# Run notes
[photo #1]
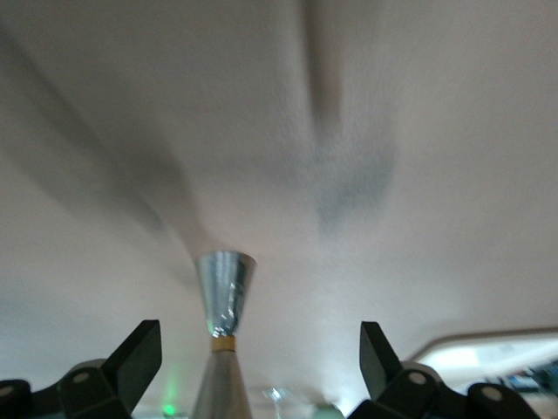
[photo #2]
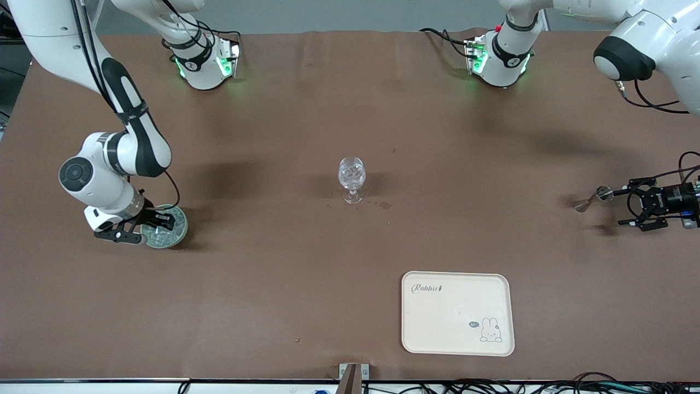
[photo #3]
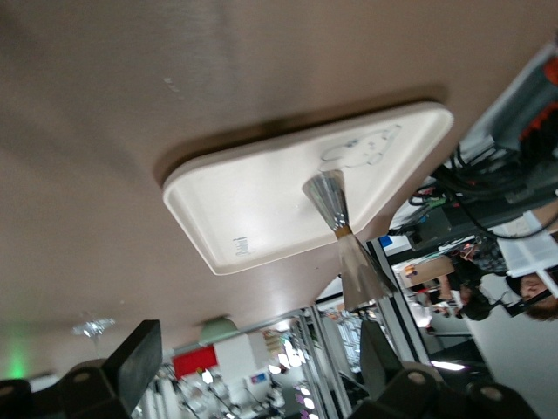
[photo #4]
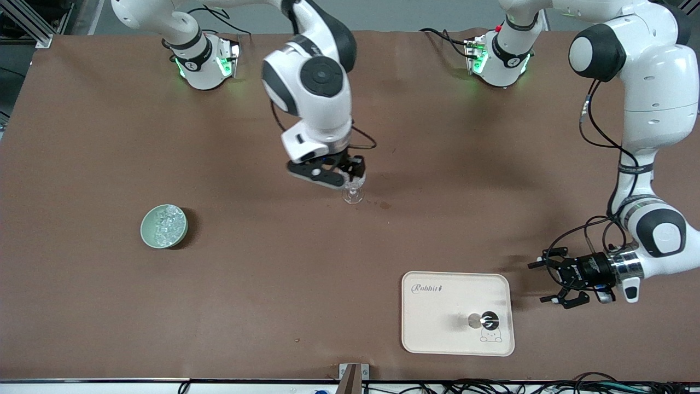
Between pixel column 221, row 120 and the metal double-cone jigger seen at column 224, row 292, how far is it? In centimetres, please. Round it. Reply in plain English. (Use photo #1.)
I get 12 cm.
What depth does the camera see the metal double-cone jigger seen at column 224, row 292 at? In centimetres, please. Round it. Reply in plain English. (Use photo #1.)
Roughly 21 cm.
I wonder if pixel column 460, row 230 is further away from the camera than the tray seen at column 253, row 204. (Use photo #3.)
yes
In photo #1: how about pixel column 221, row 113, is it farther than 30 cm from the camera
no
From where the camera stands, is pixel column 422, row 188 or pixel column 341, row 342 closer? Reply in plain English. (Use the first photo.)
That's pixel column 422, row 188.
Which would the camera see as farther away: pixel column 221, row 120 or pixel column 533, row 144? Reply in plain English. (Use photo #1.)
The more distant is pixel column 533, row 144.
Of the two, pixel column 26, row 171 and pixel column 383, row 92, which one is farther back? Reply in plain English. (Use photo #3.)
Pixel column 383, row 92, I'd say.
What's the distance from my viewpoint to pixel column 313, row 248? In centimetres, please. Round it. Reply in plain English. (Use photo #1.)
Its depth is about 22 cm.
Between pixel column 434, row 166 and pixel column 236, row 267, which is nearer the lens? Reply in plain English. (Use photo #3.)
It's pixel column 434, row 166.
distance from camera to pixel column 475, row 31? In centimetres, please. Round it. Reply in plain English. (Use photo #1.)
About 10 cm from the camera.
